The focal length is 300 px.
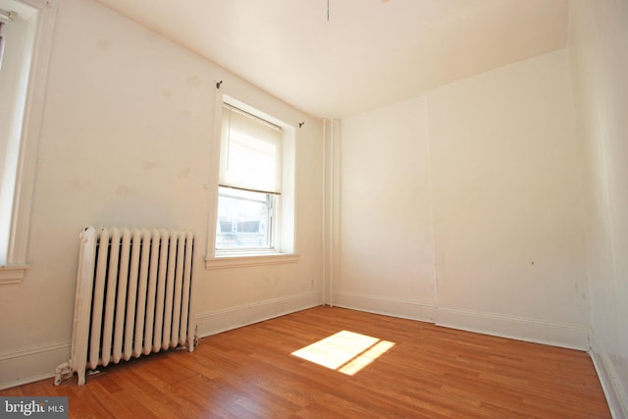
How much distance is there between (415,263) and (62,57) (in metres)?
3.65

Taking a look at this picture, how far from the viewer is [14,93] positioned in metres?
1.91

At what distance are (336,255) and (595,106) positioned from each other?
3054 millimetres

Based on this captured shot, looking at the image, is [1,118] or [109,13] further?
[109,13]

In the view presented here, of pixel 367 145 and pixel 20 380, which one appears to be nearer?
pixel 20 380

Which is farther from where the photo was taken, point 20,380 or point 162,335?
point 162,335

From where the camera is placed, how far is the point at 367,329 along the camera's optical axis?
299 centimetres

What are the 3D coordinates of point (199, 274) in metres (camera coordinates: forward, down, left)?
(2.72, 0.60, 1.05)

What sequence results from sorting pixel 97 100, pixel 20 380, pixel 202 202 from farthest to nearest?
1. pixel 202 202
2. pixel 97 100
3. pixel 20 380

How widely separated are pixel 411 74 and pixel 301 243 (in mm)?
2366

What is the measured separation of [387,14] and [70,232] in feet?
9.13

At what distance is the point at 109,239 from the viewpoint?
2.04m

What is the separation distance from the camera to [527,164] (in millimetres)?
2828

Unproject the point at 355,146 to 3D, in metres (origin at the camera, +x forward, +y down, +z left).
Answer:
(4.17, -0.89, -0.59)

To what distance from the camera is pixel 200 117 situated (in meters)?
2.80

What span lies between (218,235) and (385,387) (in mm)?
2099

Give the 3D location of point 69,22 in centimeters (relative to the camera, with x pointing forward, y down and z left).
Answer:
(205, -130, 170)

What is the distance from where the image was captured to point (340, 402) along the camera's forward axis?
1.59 m

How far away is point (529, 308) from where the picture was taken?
2701 mm

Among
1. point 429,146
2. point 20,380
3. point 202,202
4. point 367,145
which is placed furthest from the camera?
point 367,145

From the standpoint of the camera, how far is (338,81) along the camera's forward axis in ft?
10.8

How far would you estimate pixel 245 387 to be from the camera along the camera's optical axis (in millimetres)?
1763

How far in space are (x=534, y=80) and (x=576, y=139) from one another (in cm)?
69
